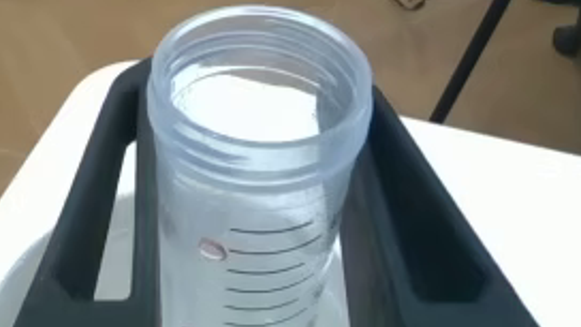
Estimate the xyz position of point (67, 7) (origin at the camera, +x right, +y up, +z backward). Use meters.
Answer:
(-0.480, 0.336, -1.416)

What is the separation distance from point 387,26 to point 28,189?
4.230 ft

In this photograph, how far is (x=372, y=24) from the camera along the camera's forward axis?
1463 mm

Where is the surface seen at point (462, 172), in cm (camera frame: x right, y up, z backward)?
(6.3, -0.3, -27.1)

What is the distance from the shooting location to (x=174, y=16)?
142.9 centimetres

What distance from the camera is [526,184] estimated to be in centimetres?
26.9

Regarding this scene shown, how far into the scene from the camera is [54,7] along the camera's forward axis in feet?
4.636

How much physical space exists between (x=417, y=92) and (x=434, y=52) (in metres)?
0.127

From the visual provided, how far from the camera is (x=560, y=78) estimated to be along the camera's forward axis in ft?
4.605

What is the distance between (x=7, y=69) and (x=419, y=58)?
2.674 feet

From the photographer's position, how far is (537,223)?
25.8 cm

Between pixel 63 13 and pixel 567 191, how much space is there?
4.327 feet

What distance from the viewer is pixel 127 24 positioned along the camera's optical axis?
4.578 ft

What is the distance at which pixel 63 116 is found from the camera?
272 millimetres

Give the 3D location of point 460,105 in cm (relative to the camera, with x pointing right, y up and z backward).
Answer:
(30.8, 11.0, -133.6)

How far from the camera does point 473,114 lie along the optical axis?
1325mm
